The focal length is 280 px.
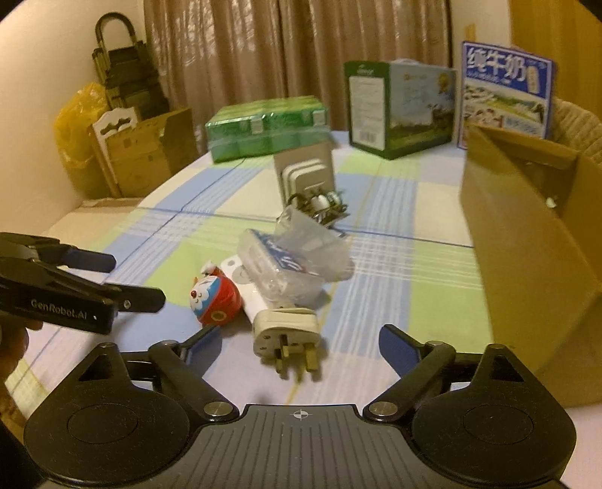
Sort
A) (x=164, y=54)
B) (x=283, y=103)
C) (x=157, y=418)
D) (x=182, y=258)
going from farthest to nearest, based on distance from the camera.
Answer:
1. (x=164, y=54)
2. (x=283, y=103)
3. (x=182, y=258)
4. (x=157, y=418)

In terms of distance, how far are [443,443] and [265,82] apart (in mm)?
1738

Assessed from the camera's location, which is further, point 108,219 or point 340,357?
point 108,219

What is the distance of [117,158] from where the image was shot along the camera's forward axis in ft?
3.63

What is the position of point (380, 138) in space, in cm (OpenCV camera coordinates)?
(15.8, -24.3, 50.9)

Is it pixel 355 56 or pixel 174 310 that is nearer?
pixel 174 310

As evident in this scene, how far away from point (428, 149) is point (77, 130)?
1596 millimetres

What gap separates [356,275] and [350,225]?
0.09 meters

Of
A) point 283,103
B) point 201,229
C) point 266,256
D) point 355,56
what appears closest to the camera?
point 266,256

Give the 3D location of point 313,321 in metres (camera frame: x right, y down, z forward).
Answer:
(0.009, 0.044, 0.200)

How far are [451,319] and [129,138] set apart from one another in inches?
54.00

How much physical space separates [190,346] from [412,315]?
0.20 m

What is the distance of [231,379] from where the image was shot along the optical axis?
0.20 metres

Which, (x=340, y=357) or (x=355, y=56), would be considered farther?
(x=355, y=56)

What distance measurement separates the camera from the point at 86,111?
1.01 m

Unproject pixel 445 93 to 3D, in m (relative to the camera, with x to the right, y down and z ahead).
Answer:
(0.336, -0.389, 0.507)

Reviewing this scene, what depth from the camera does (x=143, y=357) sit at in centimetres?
7.9

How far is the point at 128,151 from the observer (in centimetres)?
107.1

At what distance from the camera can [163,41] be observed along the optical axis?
130.9 cm

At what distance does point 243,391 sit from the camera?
0.633 feet

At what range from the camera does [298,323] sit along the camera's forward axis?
0.634 ft

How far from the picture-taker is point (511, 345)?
0.523ft

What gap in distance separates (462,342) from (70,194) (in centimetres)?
186.7
